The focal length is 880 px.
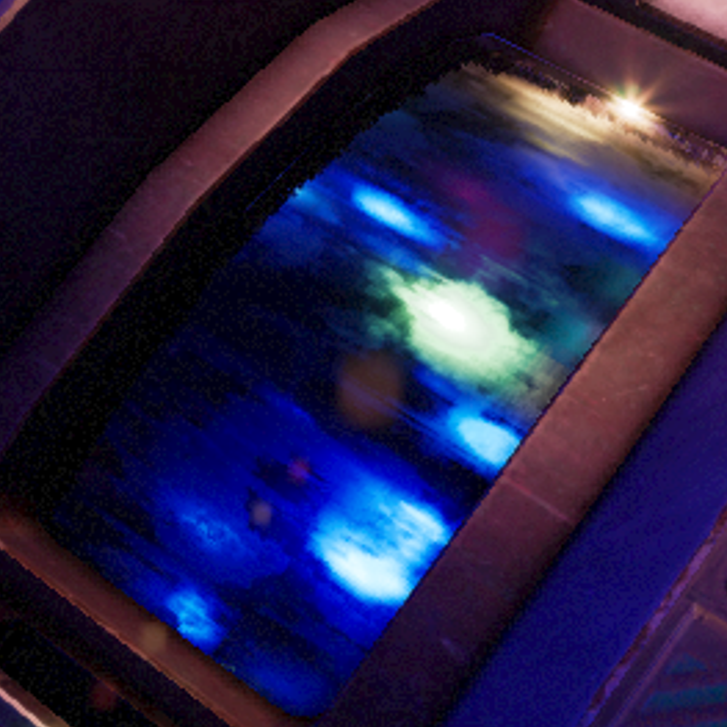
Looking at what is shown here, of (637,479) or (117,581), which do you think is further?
(117,581)

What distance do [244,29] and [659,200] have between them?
1.33 meters

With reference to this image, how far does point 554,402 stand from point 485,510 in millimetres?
308

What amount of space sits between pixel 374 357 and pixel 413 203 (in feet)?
1.78

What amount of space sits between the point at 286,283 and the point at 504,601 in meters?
1.08

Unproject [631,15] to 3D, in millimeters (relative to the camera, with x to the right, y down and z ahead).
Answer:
(1015, -1308, 4177)

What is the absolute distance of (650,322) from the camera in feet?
7.75

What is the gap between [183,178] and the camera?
2.44m

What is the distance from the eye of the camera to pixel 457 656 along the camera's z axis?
6.27 ft

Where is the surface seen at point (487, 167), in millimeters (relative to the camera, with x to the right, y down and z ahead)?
(341, -539, 2925)

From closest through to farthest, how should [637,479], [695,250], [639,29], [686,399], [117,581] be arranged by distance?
[637,479] → [686,399] → [117,581] → [695,250] → [639,29]

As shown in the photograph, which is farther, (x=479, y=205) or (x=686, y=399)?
(x=479, y=205)

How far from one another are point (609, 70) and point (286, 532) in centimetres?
263

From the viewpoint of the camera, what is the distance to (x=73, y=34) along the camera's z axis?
2.10 meters

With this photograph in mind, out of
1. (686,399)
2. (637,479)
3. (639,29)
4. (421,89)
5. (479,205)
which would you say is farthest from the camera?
(639,29)

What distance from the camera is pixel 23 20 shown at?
1.98m

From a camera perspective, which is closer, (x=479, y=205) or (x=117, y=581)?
(x=117, y=581)

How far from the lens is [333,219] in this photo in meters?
2.68

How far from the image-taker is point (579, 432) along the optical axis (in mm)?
2143

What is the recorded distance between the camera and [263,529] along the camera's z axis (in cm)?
228

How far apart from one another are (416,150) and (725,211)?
86 cm

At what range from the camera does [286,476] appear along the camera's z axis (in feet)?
7.60

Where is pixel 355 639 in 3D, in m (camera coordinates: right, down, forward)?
(-0.02, 0.70, 2.18)
